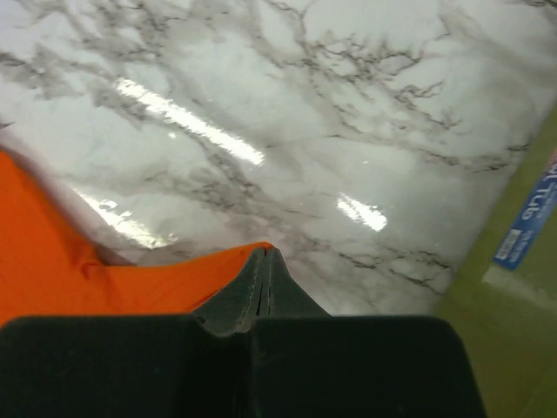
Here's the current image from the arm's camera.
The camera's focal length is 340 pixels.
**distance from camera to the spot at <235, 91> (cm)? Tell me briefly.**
Along the camera's viewing axis, the spot at <235, 91> is 27.2 cm out.

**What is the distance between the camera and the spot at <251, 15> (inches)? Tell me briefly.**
The spot at <251, 15> appears at a camera distance of 10.4 in.

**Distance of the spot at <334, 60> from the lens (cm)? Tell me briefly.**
The estimated depth of the spot at <334, 60> from the camera is 26.1 cm.

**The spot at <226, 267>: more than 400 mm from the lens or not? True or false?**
false

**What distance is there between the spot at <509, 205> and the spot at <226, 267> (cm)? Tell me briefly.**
Between the spot at <509, 205> and the spot at <226, 267>, the distance is 20.6 cm.

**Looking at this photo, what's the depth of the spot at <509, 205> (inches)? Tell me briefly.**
In camera coordinates, the spot at <509, 205> has a depth of 8.4 in.

